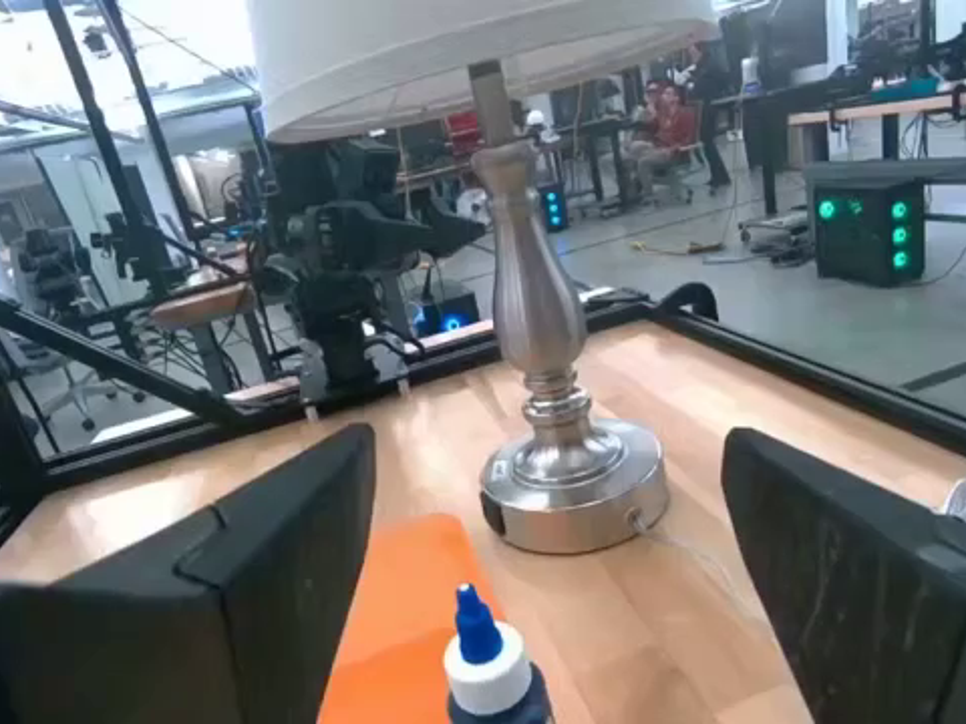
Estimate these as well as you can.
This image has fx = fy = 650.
offset from gripper axis to the bottle near 496,676: left: 0.009 m, down: 0.109 m
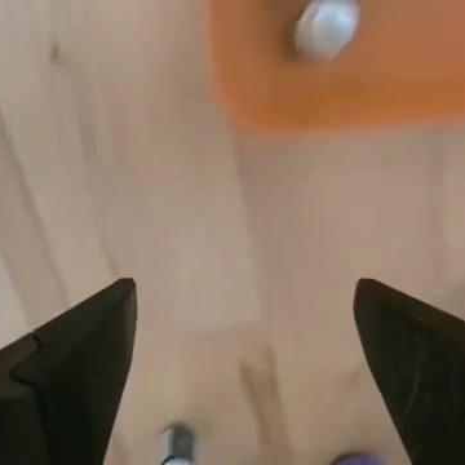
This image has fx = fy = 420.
offset from gripper axis to the white cap near 328,21: right: 0.026 m, up: 0.073 m
